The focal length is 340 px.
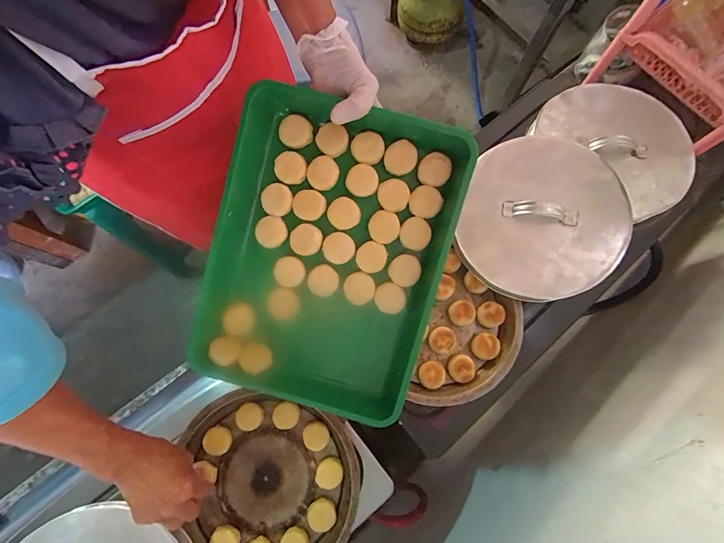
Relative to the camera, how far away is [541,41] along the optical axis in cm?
98.3

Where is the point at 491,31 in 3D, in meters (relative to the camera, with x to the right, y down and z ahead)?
(0.514, -0.952, 1.366)

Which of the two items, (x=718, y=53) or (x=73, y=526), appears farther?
(x=718, y=53)

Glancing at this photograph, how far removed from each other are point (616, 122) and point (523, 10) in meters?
0.99

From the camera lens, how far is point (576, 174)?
529 mm

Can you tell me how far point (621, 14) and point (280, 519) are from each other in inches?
49.28

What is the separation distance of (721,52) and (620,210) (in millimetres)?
466

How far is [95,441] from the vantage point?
1.180 ft

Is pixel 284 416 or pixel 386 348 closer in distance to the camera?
pixel 386 348

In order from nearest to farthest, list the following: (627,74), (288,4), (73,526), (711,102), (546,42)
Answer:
1. (288,4)
2. (73,526)
3. (711,102)
4. (627,74)
5. (546,42)

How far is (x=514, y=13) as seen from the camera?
130.3 centimetres

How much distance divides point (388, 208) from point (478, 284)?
0.22 m

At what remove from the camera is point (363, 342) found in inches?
18.13

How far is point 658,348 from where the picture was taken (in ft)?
2.01

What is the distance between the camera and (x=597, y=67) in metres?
0.75

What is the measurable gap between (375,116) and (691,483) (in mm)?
533

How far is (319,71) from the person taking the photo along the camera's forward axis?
39.8cm

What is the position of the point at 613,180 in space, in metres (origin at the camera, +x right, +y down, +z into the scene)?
(0.382, -0.138, 0.522)

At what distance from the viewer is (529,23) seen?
4.074 feet

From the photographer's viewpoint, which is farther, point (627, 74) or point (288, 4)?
point (627, 74)

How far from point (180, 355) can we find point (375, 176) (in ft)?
3.62

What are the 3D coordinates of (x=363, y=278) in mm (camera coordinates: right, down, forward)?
(3, 9, 438)

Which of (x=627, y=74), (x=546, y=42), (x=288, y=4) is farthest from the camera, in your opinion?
(x=546, y=42)
